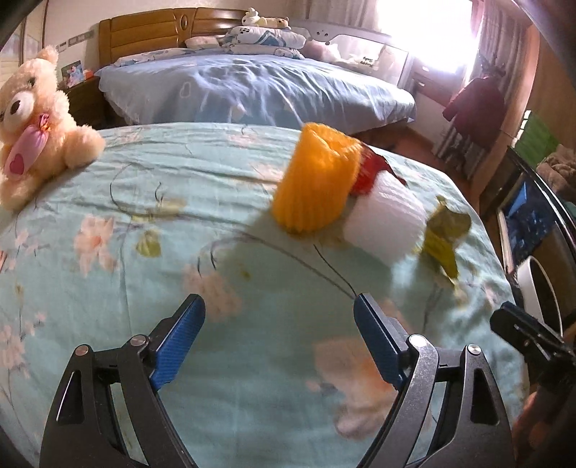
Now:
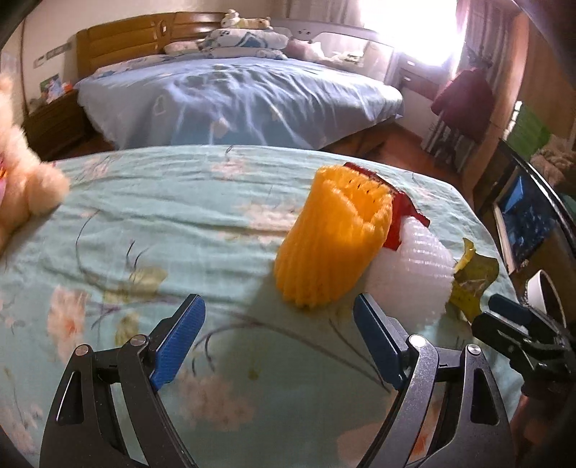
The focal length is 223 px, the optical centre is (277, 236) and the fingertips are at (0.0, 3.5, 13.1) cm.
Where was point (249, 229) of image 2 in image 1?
[256, 179]
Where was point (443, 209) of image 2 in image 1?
[431, 188]
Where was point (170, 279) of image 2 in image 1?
[190, 206]
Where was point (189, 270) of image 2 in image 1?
[206, 201]
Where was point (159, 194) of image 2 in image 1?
[185, 153]
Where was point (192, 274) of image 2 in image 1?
[208, 203]
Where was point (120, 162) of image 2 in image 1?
[150, 132]
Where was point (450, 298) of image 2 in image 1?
[426, 246]
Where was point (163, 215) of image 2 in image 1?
[188, 167]
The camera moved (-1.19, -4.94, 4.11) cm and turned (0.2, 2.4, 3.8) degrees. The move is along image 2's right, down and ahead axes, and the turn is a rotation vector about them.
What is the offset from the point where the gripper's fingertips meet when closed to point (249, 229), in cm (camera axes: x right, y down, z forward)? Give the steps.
Match in image 1: (256, 179)
Lens distortion: small
With the camera's turn undone = (256, 179) rotated by (-0.2, -2.4, -3.8) degrees = (243, 181)
Parallax in y = 181 - 229 = -48 px
Pixels from centre = 181 - 236 = -55 px
Depth = (focal length · move down - pixels from centre · move ahead) / parallax = (223 · (-4.94) - (-55) · 4.11) / (-48) = (-1101.62 - (-226.05)) / (-48) = -875.57 / (-48) = 18.2 cm
Right of the camera = (x - centre x) · depth / focal length = (249 - 277) · 18.2 / 223 = -2.3 cm
Down from the camera = (y - centre y) · depth / focal length = (229 - 236) · 18.2 / 223 = -0.6 cm
Offset = (right, down, depth) - fingertips = (-2.3, -0.6, 18.2) - (0.0, 3.5, 13.1) = (-2.3, -4.1, 5.1) cm
Between the fingers? no
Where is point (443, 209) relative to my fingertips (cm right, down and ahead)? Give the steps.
Match in image 1: (431, 188)
Lens distortion: too large to triangulate
Depth by eye ≈ 24.5 cm
Right of the camera ≈ 23.2 cm
Down from the camera ≈ -3.8 cm
Offset = (right, down, depth) - fingertips = (23.2, -3.8, 24.5) - (0.0, 3.5, 13.1) = (23.2, -7.3, 11.4) cm
Between the fingers? no
